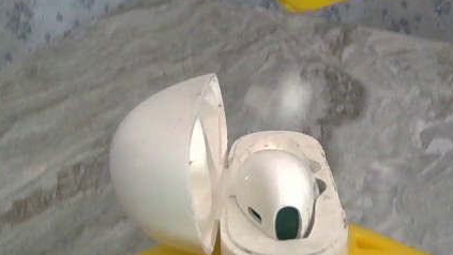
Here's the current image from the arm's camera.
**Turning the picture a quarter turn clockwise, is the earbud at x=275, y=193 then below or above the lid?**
below

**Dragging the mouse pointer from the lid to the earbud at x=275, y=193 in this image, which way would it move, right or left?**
right

